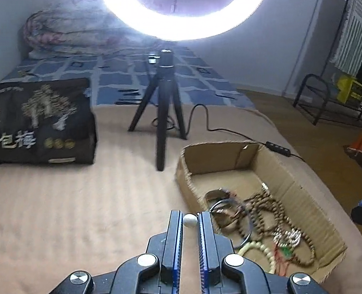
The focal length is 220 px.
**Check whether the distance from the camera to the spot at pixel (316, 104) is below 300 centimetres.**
yes

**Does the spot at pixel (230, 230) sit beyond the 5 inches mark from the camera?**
yes

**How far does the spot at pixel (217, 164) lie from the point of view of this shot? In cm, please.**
~38.8 centimetres

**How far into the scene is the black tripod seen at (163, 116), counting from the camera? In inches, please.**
~14.6 inches

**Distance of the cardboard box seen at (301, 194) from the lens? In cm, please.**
~31.0 centimetres

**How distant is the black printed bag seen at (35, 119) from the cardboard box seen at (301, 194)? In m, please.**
~0.451 metres

